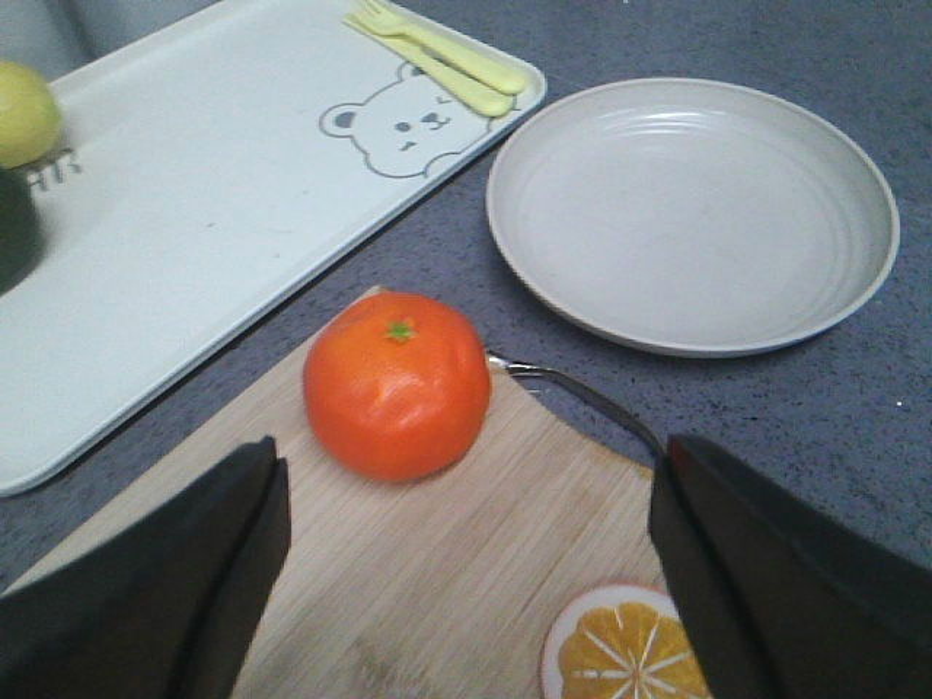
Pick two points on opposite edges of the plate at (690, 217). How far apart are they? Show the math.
Real size ≈ 19.9 cm
Edges: (490, 217), (897, 217)
Apparent size = 897 - 490 = 407 px
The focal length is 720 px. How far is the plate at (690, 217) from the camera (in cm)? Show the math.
Depth = focal length × real size / apparent size = 720 × 19.9 / 407 = 35.2 cm
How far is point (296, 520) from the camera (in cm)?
27.1
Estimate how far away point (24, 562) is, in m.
0.28
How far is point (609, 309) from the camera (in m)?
0.34
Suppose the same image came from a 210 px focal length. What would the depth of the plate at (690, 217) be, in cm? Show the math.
Depth = focal length × real size / apparent size = 210 × 19.9 / 407 = 10.3 cm
